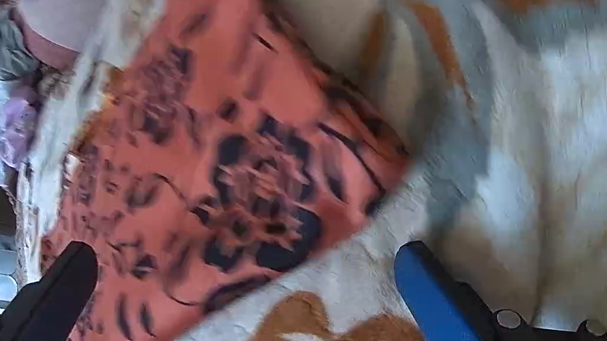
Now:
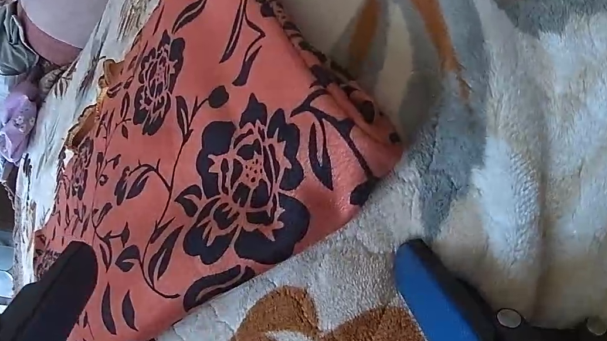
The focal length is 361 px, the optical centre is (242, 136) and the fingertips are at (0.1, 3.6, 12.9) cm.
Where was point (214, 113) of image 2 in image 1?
[226, 126]
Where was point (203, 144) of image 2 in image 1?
[216, 156]
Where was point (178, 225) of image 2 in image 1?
[193, 234]
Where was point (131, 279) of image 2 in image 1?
[146, 287]
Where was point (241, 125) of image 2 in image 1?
[254, 139]
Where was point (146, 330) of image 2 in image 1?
[164, 336]
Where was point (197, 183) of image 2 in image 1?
[211, 194]
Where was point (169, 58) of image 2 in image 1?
[177, 69]
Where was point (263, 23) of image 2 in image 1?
[271, 38]
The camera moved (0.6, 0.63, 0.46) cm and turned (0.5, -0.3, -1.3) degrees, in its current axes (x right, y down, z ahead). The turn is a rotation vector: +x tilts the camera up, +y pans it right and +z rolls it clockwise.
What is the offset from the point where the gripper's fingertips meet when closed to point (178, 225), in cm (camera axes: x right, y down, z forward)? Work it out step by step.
Match in image 1: (193, 234)
Lens distortion: small
With the camera's turn undone = (193, 234) rotated by (-0.5, 0.3, 1.3) degrees = (193, 236)
Parallax in x = 193 - 178 = 15 px
Pixels from centre = 193 - 242 = -49 px
Depth = (focal length * move right - pixels from centre * move ahead) / parallax = (361 * 0.6 - (-49) * 0.46) / 15 = (216.6 - (-22.54)) / 15 = 239.14 / 15 = 15.9 cm
Right of the camera: about -2.9 cm
Down from the camera: about 4.1 cm
From the fingertips = (right, down, depth) - fingertips = (-2.9, 4.1, 15.9) - (0.1, 3.6, 12.9) = (-3.0, 0.5, 3.0) cm
Between the fingers? no
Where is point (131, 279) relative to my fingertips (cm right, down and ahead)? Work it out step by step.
Match in image 1: (146, 287)
Lens distortion: too large to triangulate
Estimated depth: about 17.9 cm
Right of the camera: about -6.1 cm
Down from the camera: about 7.8 cm
From the fingertips = (right, down, depth) - fingertips = (-6.1, 7.8, 17.9) - (0.1, 3.6, 12.9) = (-6.2, 4.2, 5.0) cm
Between the fingers? no
